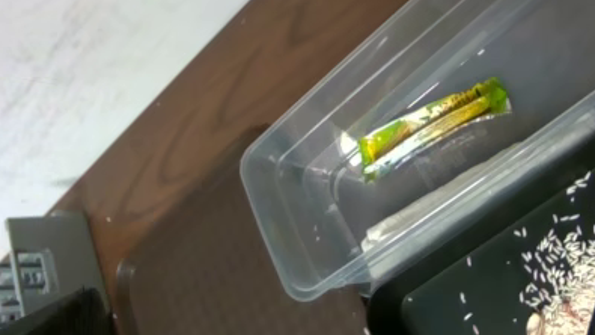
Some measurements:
Q: Check if pixel (x=479, y=35) is closer to camera than pixel (x=164, y=147). Yes or no?
A: yes
Q: please estimate depth for pixel (x=106, y=212)
Use cm. Digits only.
A: 68.2
Q: is pixel (x=571, y=228) further away than 50 cm from cam
Yes or no?
A: no
Q: Find the depth of pixel (x=416, y=79). Use cm. Digits only.
A: 39.4
Q: Can you tell me whether pixel (x=264, y=5) or pixel (x=431, y=304) is closer to the camera?
A: pixel (x=431, y=304)
Q: Estimate the true distance between pixel (x=479, y=35) and pixel (x=571, y=228). Use cm. Digits only.
A: 16.3
